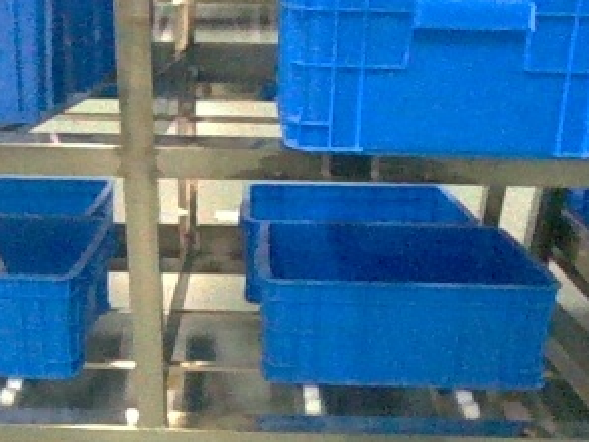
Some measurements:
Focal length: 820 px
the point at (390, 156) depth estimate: 84.1 centimetres
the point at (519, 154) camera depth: 81.7 centimetres
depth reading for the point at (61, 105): 103.9 centimetres
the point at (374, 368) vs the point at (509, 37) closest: the point at (509, 37)
